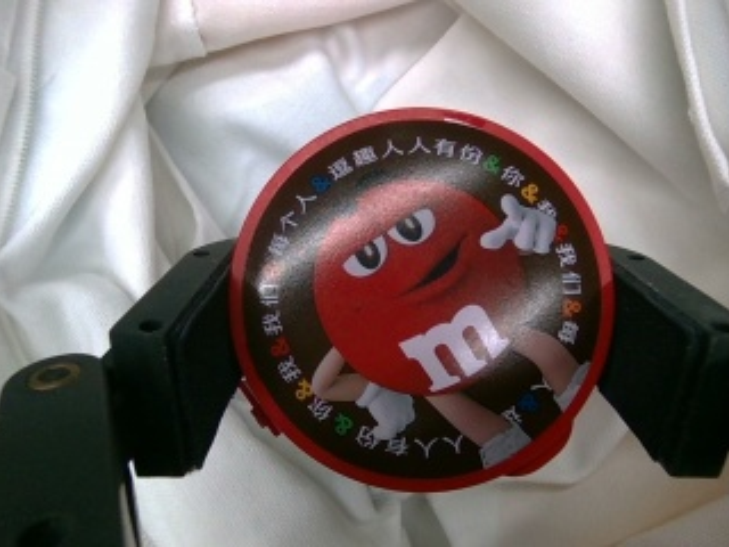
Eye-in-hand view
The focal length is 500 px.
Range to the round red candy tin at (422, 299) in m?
0.070 m
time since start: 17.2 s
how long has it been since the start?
it's been 17.2 s since the start.
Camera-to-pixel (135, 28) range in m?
0.158 m
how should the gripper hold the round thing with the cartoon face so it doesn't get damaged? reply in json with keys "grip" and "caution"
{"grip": "hold it by opposite sides of the rim with gentle, even pressure", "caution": "don't squeeze too hard, or it could dent or slip out"}
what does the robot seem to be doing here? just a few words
gripping a round red container over white cloth
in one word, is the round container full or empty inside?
unknown
